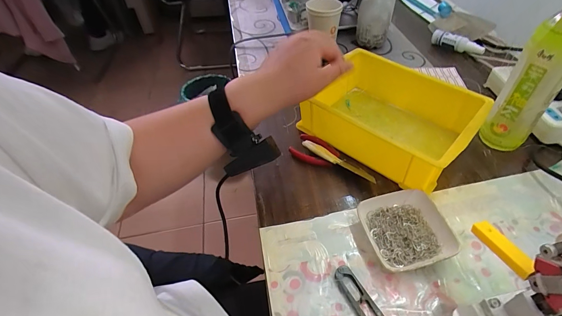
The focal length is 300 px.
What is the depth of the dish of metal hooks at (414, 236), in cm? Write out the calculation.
Opposite edges: (369, 242), (443, 216)
Real size ≈ 9.3 cm
Size in pixels = √((443 − 369)² + (242 − 216)²) = 78 px
Distance from the camera = focal length × real size ÷ size in pixels = 300 × 9.3 ÷ 78 = 35.8 cm
